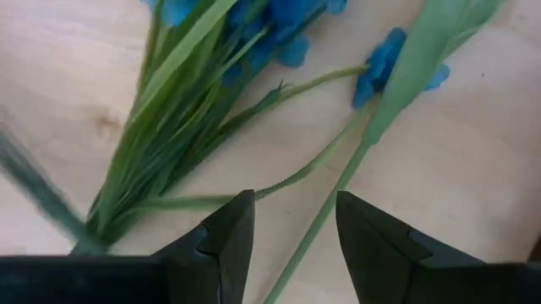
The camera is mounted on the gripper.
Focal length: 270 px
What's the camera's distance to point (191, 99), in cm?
Roughly 10.4 cm from the viewpoint.
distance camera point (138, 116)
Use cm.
Depth: 10.1 cm.
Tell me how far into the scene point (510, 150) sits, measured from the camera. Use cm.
I'd say 13.6 cm.
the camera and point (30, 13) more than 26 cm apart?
no
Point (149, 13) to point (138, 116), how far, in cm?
About 5.6 cm, straight-line.
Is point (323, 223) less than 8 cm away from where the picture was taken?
no
